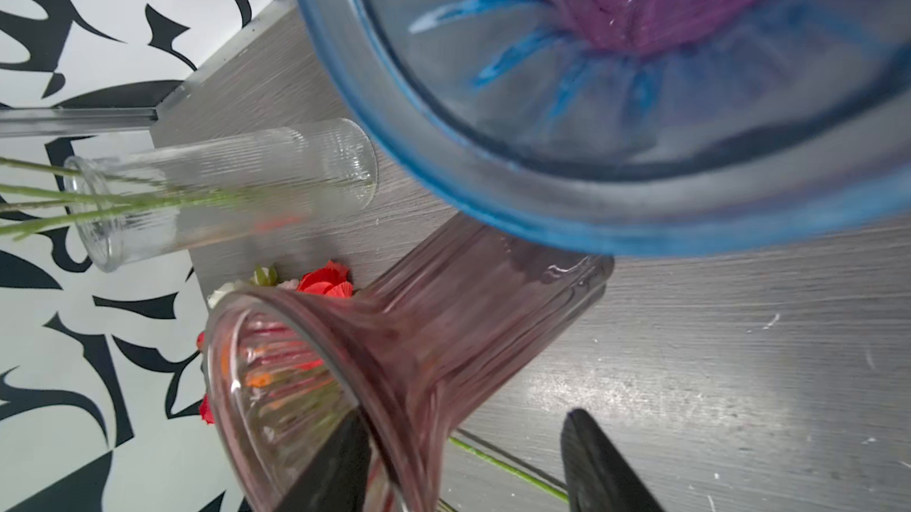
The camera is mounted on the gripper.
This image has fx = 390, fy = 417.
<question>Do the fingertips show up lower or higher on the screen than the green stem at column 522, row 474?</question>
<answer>In the 2D image, the fingertips appear higher than the green stem at column 522, row 474.</answer>
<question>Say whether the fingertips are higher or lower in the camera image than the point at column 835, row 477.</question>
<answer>In the camera image, the fingertips appear higher than the point at column 835, row 477.</answer>
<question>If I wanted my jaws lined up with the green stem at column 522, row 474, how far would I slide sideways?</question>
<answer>Lining my fingers up with the green stem at column 522, row 474 takes a sideways move of 5.2 cm right.</answer>
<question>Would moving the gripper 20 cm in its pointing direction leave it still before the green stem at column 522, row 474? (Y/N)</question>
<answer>N.</answer>
